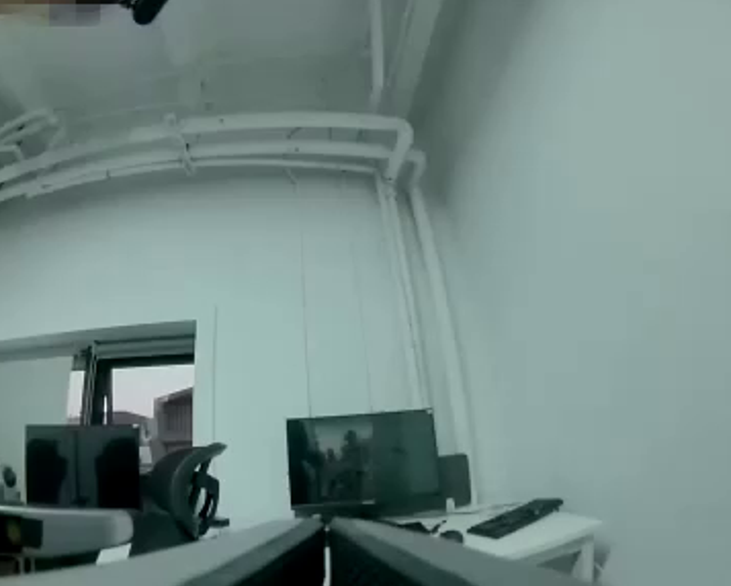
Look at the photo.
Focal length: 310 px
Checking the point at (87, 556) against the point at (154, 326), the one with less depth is the point at (87, 556).
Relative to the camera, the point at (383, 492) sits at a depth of 3.4 ft.
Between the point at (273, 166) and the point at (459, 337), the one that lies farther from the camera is the point at (273, 166).
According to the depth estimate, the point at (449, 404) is 4.9 ft from the camera.
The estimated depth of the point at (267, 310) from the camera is 5.0 ft.
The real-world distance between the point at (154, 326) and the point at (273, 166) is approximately 4.1 ft.
